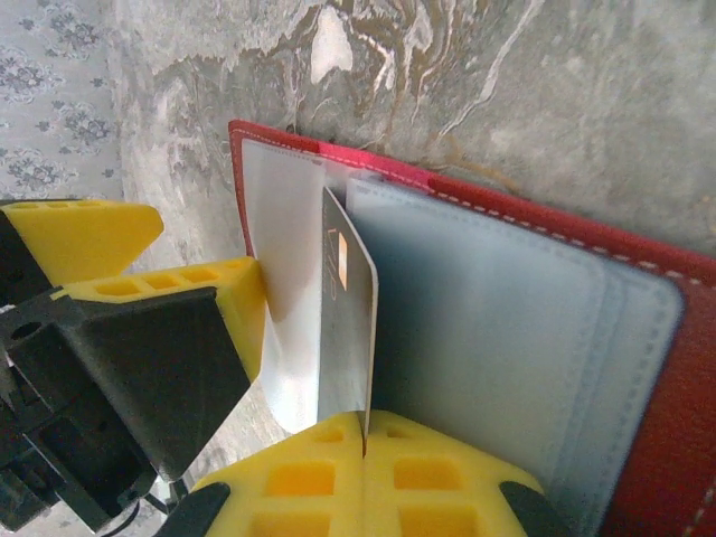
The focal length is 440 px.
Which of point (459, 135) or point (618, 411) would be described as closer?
point (618, 411)

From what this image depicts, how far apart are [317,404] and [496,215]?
0.090 meters

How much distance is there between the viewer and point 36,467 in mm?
121

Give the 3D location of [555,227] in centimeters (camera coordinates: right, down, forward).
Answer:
(2.9, -0.6, 6.5)

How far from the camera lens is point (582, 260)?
0.061 metres

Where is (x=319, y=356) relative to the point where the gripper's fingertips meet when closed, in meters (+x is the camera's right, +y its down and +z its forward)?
(-0.013, -0.009, 0.038)

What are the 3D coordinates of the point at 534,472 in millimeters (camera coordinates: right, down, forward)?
(29, 34, 72)

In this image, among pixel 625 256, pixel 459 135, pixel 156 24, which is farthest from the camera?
pixel 156 24

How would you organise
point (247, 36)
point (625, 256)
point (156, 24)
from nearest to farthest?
1. point (625, 256)
2. point (247, 36)
3. point (156, 24)

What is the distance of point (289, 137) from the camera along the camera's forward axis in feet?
0.427

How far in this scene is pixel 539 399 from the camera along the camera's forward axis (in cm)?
7.0

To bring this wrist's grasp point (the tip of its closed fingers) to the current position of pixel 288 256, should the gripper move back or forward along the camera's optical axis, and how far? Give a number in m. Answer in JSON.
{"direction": "forward", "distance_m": 0.046}

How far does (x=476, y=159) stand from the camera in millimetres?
78

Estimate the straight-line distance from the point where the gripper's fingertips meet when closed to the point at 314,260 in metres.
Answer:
0.052

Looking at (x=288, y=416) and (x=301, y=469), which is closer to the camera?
(x=301, y=469)

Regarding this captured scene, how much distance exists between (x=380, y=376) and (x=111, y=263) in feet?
0.556

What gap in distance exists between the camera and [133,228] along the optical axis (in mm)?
216

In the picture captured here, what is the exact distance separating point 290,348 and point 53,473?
0.243ft

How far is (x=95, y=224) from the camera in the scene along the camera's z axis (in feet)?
0.668

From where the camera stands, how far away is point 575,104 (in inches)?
2.43

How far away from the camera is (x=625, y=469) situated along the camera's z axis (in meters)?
0.059

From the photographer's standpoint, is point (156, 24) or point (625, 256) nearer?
point (625, 256)

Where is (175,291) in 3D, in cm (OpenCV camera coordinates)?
(-5.0, 0.6, 11.9)

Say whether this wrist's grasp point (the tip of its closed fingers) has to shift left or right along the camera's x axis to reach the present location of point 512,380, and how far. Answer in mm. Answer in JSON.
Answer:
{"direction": "right", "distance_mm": 25}

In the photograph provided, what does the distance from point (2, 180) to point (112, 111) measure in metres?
0.154

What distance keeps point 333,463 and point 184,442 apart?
73mm
